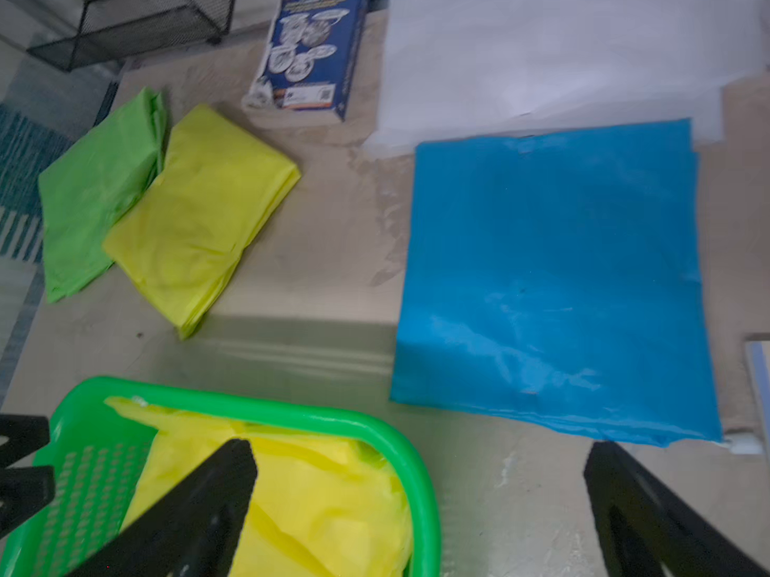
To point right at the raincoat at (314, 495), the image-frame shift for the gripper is down.
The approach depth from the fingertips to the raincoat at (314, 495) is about 10.9 centimeters.
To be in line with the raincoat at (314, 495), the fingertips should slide 8.4 centimeters to the left.
